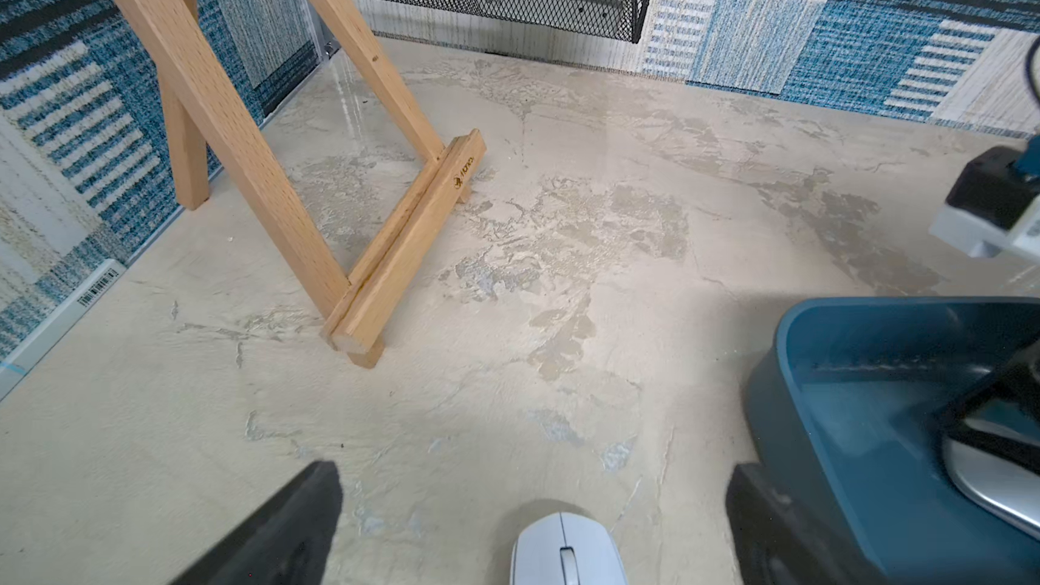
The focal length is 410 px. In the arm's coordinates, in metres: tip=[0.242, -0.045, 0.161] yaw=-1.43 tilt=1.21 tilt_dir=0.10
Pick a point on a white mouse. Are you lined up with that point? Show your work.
White mouse: pixel (567, 578)
Where the gripper would land if lowered straight down: (509, 565)
Error right in the image ~ 0.027 m
Error up in the image ~ -0.005 m
Image right, in the arm's axes = (cos(yaw), sin(yaw)) = (cos(-1.43), sin(-1.43)) = (0.140, -0.990)
Image up, in the arm's axes = (-sin(yaw), cos(yaw)) = (0.990, 0.140)
Move = error right * image right + error up * image up = 0.027 * (0.140, -0.990) + (-0.005) * (0.990, 0.140) = (-0.001, -0.027) m
Goal = tip + move = (0.242, -0.045) + (-0.001, -0.027) = (0.241, -0.072) m
Length of the move = sqrt((-0.001)**2 + (-0.027)**2) = 0.027 m
Lined up (within 0.02 m)? 0.027 >= 0.02, so no
